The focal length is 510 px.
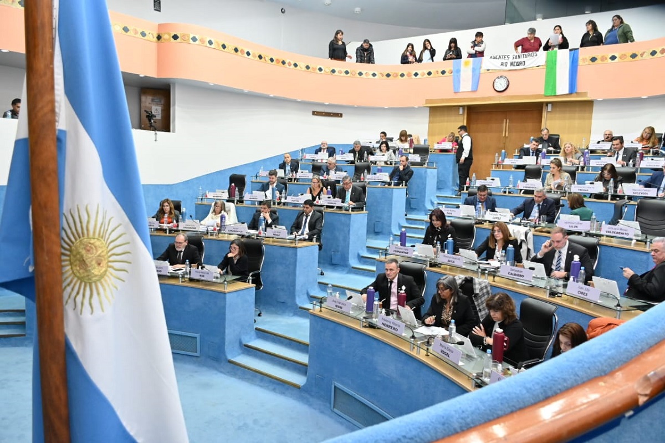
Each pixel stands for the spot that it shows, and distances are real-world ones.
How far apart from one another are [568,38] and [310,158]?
6.87 meters

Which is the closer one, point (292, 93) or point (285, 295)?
point (285, 295)

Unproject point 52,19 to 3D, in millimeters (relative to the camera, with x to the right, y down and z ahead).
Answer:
(-567, -408, 1028)

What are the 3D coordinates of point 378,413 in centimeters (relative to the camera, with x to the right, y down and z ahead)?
(39, 161, 424)

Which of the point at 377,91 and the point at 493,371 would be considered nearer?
the point at 493,371

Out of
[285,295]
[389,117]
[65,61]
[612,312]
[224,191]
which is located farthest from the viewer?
[389,117]

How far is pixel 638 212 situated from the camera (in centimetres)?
616

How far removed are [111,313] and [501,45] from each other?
1346 centimetres

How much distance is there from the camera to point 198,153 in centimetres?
1151

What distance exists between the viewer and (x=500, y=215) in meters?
6.55

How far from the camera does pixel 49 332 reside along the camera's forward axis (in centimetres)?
104

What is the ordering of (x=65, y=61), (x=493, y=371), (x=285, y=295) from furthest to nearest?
(x=285, y=295) > (x=493, y=371) > (x=65, y=61)

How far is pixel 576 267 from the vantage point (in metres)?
4.31

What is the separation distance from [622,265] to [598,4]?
9.83 metres

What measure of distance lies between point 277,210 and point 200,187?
378cm

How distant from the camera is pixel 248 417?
4.74 meters

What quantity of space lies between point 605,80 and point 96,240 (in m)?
12.1

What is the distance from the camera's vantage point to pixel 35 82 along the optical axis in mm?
1005

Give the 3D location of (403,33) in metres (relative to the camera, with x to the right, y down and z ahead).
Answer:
(2.37, -6.24, 16.88)

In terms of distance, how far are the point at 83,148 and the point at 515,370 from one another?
9.16ft

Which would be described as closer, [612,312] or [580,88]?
[612,312]

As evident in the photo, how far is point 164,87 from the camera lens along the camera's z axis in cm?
1197

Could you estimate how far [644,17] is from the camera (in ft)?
38.5
